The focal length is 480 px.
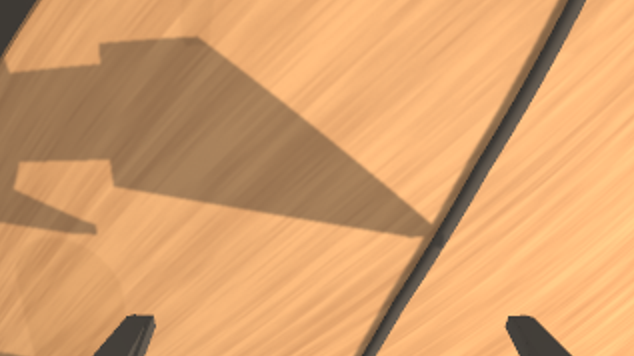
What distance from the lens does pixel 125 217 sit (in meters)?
0.144

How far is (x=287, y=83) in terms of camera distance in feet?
0.420

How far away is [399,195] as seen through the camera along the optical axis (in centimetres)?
14.4

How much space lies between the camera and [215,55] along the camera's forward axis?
12.4cm

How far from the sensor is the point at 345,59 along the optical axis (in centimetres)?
12.6

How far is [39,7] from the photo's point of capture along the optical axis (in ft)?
0.372

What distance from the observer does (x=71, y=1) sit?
11.4 cm

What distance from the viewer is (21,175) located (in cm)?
13.5
